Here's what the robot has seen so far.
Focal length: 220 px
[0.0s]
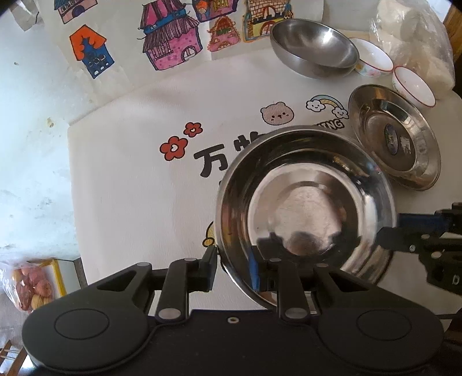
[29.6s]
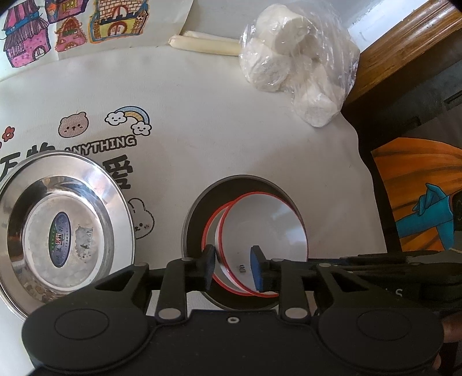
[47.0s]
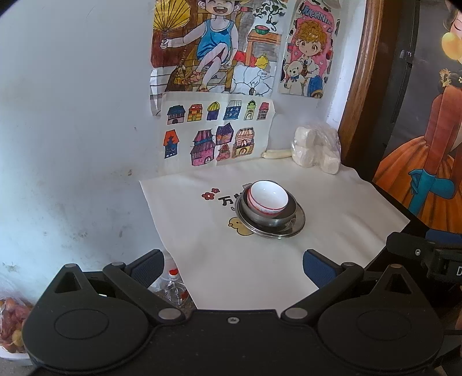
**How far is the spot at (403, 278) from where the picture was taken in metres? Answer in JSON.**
{"result_m": 0.07}

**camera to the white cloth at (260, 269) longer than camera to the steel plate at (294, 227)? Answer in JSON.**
{"result": false}

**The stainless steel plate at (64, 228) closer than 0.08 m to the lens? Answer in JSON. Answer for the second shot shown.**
{"result": false}

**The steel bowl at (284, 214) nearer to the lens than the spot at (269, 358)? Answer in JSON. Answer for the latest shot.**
{"result": false}

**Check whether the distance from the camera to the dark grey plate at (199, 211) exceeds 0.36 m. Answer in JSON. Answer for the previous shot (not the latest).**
{"result": false}

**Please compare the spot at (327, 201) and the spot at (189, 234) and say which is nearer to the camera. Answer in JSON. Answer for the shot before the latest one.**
{"result": "spot at (189, 234)"}

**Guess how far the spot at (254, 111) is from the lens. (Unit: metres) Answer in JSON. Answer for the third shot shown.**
{"result_m": 0.63}

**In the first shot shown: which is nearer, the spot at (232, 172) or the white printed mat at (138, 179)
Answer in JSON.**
{"result": "spot at (232, 172)"}

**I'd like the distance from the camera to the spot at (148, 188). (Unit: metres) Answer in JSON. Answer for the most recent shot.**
{"result_m": 0.54}

